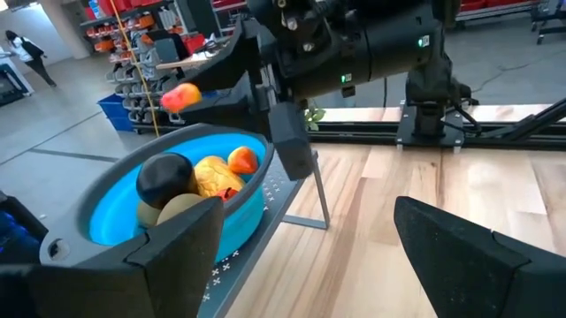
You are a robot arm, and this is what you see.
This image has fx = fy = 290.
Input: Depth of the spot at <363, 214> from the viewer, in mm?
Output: That's 484 millimeters.
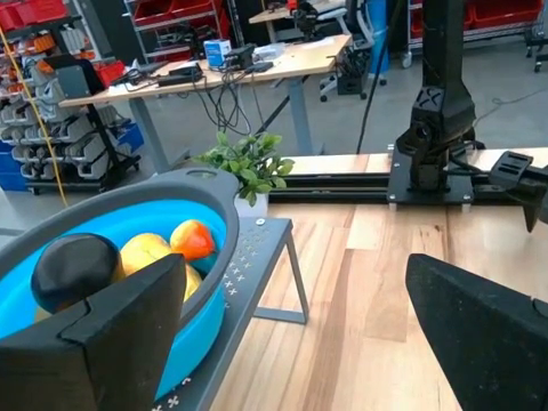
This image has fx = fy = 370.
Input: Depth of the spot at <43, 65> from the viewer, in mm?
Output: That's 2393 millimeters.
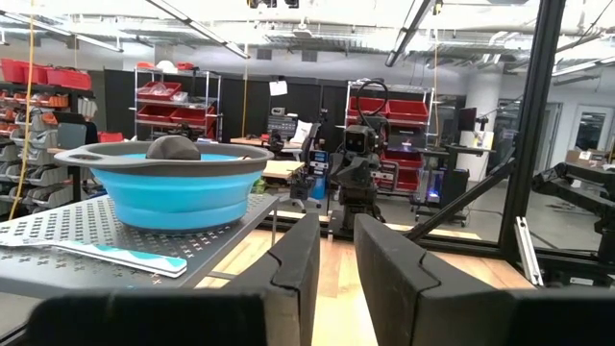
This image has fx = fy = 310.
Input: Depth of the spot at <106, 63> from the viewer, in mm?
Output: That's 4977 millimeters.
